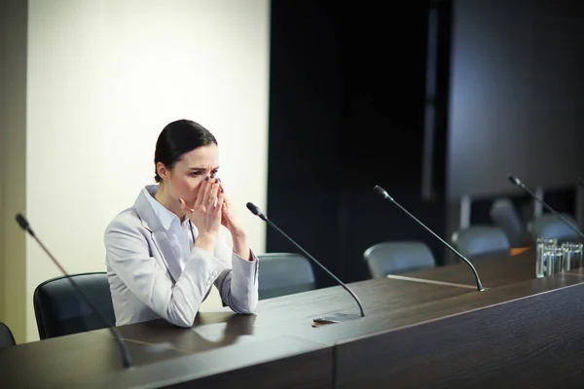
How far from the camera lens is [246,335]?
2.22 metres

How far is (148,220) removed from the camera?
2508mm

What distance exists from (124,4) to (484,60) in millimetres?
2508

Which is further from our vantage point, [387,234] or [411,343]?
[387,234]

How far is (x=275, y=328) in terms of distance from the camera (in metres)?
2.34

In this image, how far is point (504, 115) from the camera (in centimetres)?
578

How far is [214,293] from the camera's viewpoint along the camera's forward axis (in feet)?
15.0

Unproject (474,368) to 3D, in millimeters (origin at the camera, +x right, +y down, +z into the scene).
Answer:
(508, 484, 2418)

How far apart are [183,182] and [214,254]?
1.00 ft

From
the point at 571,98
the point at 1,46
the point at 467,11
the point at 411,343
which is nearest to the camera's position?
the point at 411,343

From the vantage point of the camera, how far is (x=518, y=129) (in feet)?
19.4

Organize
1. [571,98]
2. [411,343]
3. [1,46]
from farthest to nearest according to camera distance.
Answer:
[571,98]
[1,46]
[411,343]

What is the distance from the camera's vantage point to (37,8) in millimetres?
3643

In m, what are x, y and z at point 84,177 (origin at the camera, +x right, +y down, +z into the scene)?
(-0.93, -0.08, 3.89)

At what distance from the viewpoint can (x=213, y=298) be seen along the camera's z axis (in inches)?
178

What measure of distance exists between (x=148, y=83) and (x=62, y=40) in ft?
1.68

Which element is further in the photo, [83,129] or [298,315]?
[83,129]

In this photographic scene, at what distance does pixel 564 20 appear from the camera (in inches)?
248

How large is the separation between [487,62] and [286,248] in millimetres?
1745

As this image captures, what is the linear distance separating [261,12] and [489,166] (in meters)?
1.94

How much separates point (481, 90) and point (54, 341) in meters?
3.97

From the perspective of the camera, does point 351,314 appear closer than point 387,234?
Yes

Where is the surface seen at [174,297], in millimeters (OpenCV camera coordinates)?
(-314, 275, 2328)
